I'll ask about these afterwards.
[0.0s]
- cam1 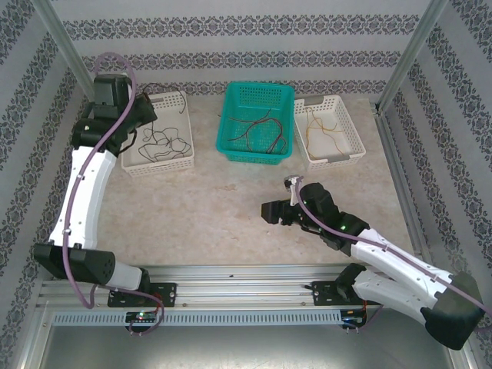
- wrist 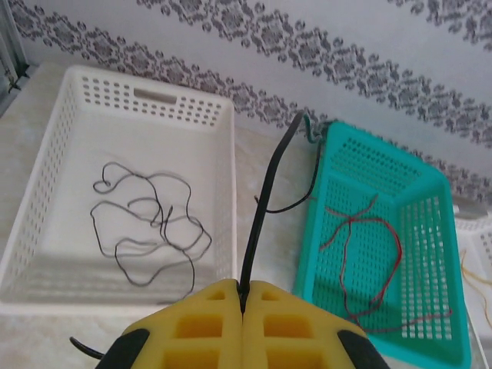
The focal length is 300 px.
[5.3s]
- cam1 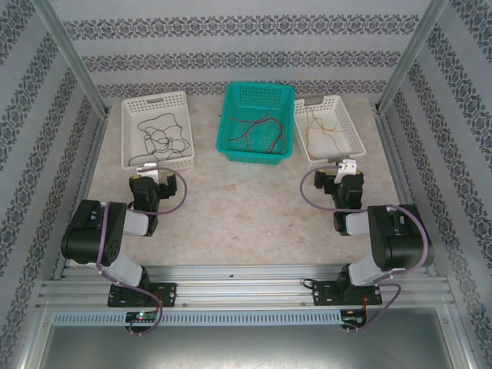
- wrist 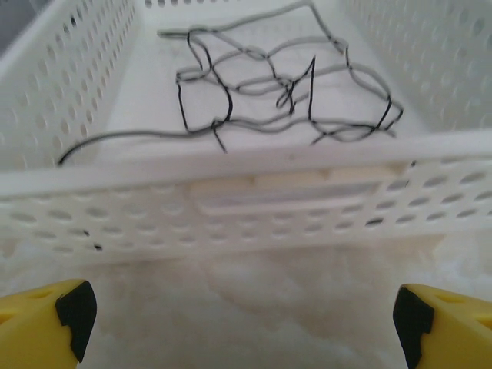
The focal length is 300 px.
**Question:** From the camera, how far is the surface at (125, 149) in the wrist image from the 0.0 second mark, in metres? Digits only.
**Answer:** 0.492

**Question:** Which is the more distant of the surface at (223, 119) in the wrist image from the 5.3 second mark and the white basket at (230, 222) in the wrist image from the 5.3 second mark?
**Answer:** surface at (223, 119) in the wrist image from the 5.3 second mark

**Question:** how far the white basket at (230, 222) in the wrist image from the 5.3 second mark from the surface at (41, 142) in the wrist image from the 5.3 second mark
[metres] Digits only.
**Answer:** 0.114

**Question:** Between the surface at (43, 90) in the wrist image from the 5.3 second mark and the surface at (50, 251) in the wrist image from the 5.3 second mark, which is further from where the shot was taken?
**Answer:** surface at (43, 90) in the wrist image from the 5.3 second mark

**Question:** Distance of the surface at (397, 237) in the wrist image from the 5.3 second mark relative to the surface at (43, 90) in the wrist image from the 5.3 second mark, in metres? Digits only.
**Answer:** 0.210

